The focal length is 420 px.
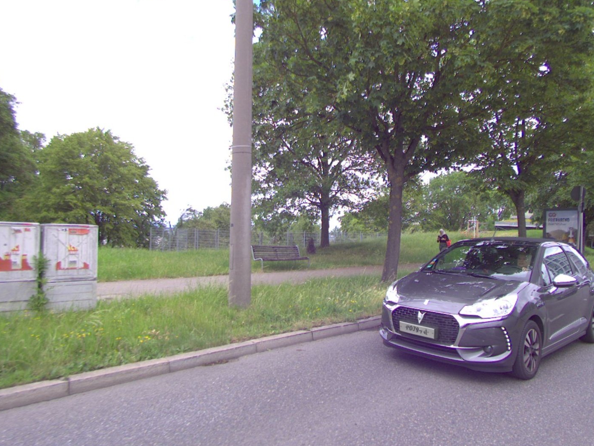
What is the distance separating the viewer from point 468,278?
4927mm

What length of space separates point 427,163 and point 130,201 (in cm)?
3577

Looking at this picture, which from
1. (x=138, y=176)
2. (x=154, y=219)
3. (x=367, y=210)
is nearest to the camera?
(x=367, y=210)

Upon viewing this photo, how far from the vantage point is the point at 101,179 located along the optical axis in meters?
40.8

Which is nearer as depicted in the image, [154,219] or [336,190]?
[336,190]

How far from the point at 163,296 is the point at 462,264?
5.00 m

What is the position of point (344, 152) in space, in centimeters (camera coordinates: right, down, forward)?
(212, -299, 1884)

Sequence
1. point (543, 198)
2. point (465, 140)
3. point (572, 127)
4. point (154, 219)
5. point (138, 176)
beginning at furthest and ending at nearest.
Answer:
point (154, 219) → point (138, 176) → point (543, 198) → point (572, 127) → point (465, 140)

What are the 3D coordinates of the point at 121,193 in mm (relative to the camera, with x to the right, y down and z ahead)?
(-17163, -2744, 40738)

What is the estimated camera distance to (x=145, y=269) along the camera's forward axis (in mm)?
11243

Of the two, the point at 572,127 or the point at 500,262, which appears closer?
the point at 500,262

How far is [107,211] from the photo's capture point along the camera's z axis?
39.2 meters

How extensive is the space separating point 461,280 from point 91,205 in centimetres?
4040

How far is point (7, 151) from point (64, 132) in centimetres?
1784

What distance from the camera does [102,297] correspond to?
721cm

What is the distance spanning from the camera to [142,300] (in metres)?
6.92

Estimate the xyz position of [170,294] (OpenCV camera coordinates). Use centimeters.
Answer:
(-234, 126, 767)

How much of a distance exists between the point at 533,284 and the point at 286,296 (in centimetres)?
429

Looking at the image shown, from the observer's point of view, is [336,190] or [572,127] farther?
[336,190]

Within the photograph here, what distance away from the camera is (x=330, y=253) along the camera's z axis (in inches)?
755

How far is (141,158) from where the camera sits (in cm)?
4759

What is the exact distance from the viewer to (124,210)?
140 feet

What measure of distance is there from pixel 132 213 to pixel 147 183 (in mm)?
4161
